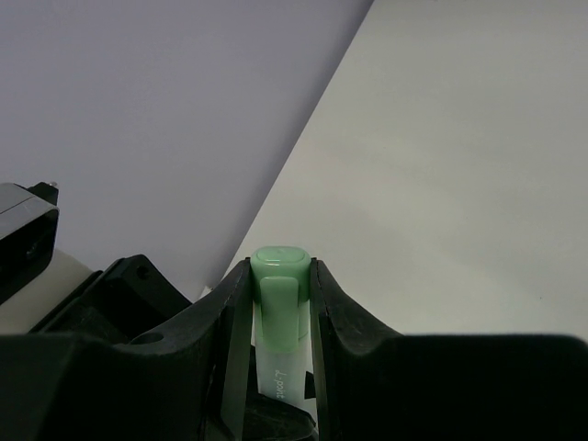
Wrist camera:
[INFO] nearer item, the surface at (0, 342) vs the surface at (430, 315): surface at (0, 342)
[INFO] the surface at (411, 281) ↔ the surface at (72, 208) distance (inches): 17.4
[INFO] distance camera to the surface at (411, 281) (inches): 15.1
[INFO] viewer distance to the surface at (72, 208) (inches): 19.1
